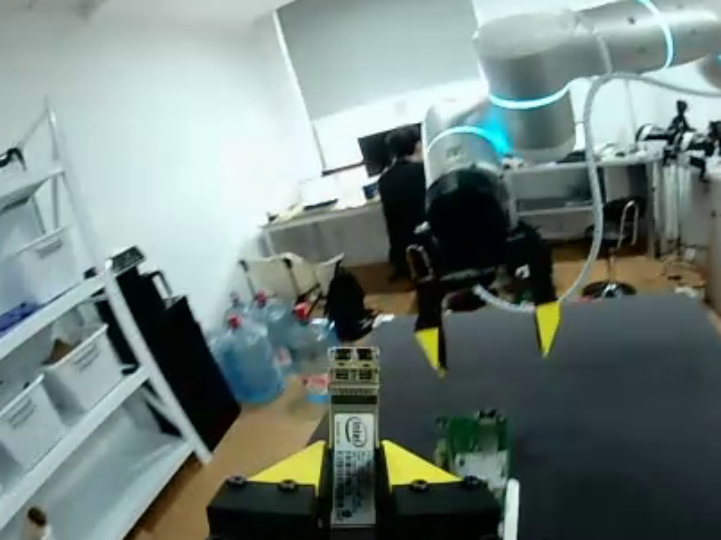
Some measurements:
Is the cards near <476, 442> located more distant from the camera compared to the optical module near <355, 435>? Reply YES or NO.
YES

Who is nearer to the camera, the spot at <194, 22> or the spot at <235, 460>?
spot at <235, 460>

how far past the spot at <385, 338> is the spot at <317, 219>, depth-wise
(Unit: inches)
76.8

